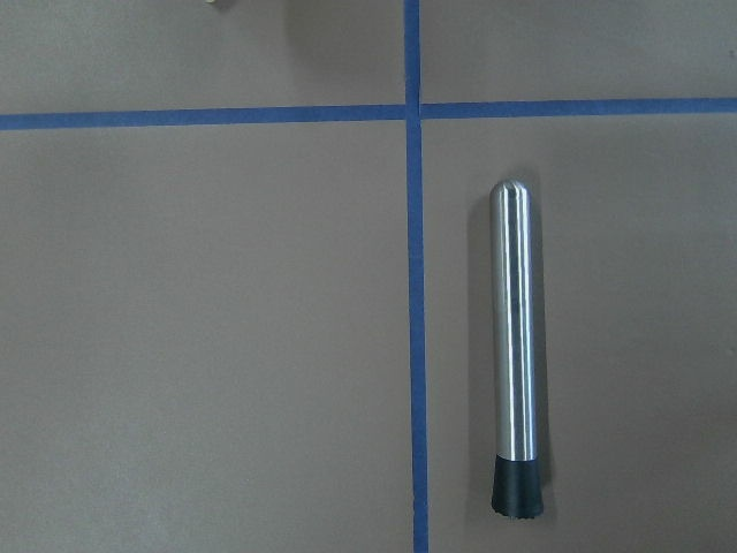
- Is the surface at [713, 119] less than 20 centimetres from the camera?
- No.
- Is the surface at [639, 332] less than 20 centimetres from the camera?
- No.
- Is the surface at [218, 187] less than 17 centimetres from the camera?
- No.
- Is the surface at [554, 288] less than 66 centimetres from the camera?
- Yes.
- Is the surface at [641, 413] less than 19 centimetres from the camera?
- No.
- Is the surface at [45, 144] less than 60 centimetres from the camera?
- Yes.
